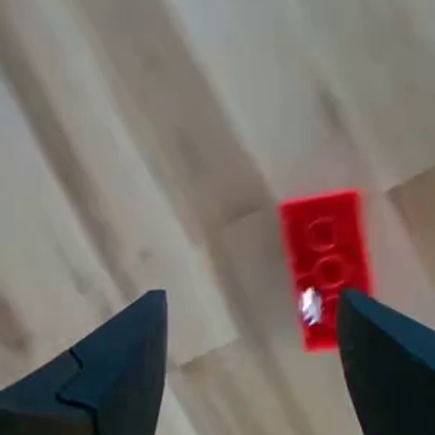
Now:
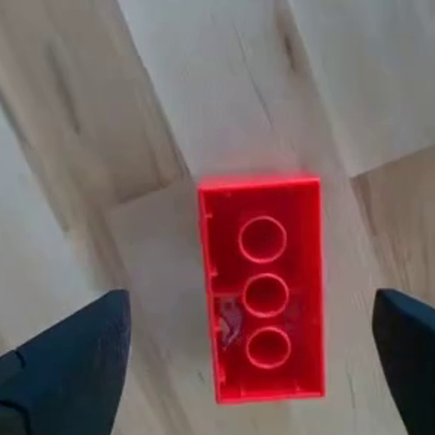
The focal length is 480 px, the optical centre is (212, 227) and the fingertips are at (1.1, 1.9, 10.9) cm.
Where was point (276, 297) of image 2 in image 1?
[337, 274]
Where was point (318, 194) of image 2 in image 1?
[356, 201]
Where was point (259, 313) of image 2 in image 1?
[326, 286]
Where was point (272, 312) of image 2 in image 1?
[335, 284]
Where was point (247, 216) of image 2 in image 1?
[311, 220]
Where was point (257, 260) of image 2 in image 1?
[320, 250]
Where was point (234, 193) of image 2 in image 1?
[299, 205]
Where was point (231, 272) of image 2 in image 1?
[304, 259]
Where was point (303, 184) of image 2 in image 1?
[345, 195]
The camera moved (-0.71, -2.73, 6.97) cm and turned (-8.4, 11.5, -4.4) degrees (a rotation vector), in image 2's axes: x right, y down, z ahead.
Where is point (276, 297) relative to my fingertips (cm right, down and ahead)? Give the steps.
Match in image 1: (337, 274)
Lens distortion: small
Without the rotation = (337, 274) rotated by (8.4, -11.5, 4.4) degrees = (236, 208)
Parallax in y = 208 - 297 = -89 px
Pixels from centre = 208 - 227 = -19 px
Depth = (focal length * move down - pixels from centre * move ahead) / parallax = (480 * (-2.73) - (-19) * 6.97) / (-89) = (-1310.4 - (-132.43)) / (-89) = -1177.97 / (-89) = 13.2 cm
Right of the camera = (x - centre x) * depth / focal length = (276 - 212) * 13.2 / 480 = 1.8 cm
Down from the camera = (y - centre y) * depth / focal length = (297 - 227) * 13.2 / 480 = 1.9 cm
From the fingertips = (right, down, depth) - fingertips = (1.8, 1.9, 13.2) - (1.1, 1.9, 10.9) = (0.7, 0.0, 2.3) cm
If I closed now, would that point be between the fingertips? no
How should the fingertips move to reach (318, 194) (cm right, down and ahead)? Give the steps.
Match in image 1: (356, 201)
Lens distortion: small
Without the rotation = (356, 201) rotated by (8.4, -11.5, 4.4) degrees = (261, 139)
Parallax in x = 261 - 318 = -57 px
Pixels from centre = 261 - 212 = 49 px
Depth = (focal length * move right - pixels from centre * move ahead) / parallax = (480 * (-0.71) - 49 * 6.97) / (-57) = (-340.8 - 341.53) / (-57) = -682.33 / (-57) = 12.0 cm
Right of the camera = (x - centre x) * depth / focal length = (318 - 212) * 12.0 / 480 = 2.6 cm
Down from the camera = (y - centre y) * depth / focal length = (194 - 227) * 12.0 / 480 = -0.8 cm
From the fingertips = (right, down, depth) - fingertips = (2.6, -0.8, 12.0) - (1.1, 1.9, 10.9) = (1.5, -2.7, 1.1) cm
If I closed now, would that point be between the fingertips? no
